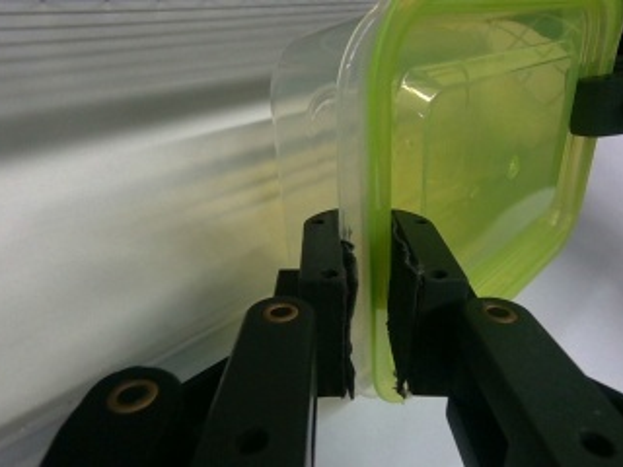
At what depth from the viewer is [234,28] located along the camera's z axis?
0.219m

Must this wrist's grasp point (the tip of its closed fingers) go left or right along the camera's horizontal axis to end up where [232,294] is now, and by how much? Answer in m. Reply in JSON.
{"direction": "left", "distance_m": 0.039}

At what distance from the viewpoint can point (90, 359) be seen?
0.362 ft

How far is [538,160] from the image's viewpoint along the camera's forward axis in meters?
0.188

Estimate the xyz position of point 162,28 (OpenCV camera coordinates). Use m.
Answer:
(-0.069, -0.096, 0.197)

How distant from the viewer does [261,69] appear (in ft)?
0.680

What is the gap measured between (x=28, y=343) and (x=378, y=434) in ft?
0.352

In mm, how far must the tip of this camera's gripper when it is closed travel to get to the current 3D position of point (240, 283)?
47

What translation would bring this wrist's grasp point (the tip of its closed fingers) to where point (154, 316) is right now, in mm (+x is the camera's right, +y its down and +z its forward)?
(-59, 17, 10)

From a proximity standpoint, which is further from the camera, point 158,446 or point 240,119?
point 240,119

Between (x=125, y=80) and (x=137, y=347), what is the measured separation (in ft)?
0.361

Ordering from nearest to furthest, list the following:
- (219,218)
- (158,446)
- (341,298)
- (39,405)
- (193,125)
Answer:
(158,446) < (341,298) < (39,405) < (219,218) < (193,125)

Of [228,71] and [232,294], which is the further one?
[228,71]

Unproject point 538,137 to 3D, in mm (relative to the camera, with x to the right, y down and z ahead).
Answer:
(100, -42, 182)

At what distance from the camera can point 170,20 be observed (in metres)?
0.202

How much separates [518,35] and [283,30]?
0.425 feet

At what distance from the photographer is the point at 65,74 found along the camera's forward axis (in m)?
0.161

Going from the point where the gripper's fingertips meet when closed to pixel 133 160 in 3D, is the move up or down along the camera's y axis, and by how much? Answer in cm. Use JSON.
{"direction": "up", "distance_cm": 3.2}

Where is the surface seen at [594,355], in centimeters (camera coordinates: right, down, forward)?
(13.7, 5.9, 19.8)

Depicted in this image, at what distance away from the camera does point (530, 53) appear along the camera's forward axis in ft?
0.523

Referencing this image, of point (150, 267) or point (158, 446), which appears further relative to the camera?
point (150, 267)

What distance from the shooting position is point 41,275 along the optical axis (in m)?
0.117

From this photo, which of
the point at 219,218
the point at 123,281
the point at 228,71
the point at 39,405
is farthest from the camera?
the point at 228,71

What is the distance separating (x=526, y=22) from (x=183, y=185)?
13.7cm

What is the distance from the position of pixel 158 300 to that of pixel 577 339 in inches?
7.56

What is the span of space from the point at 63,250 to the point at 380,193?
93mm

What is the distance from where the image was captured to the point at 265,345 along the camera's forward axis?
0.064m
